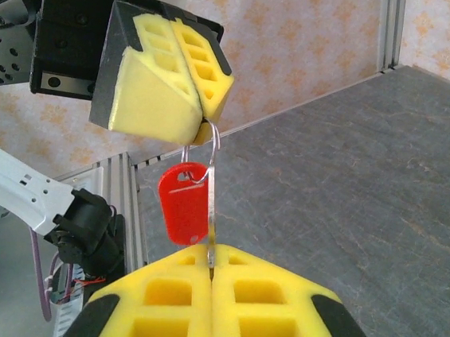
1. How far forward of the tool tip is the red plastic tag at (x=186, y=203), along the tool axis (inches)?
0.8 in
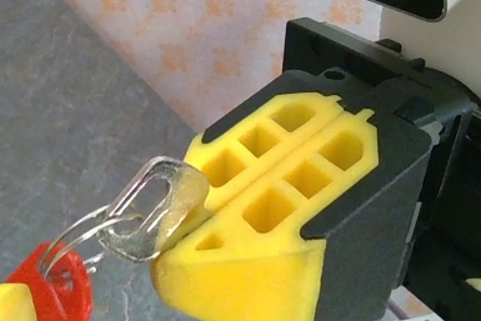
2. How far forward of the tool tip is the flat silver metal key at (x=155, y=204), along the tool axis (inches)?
0.7 in
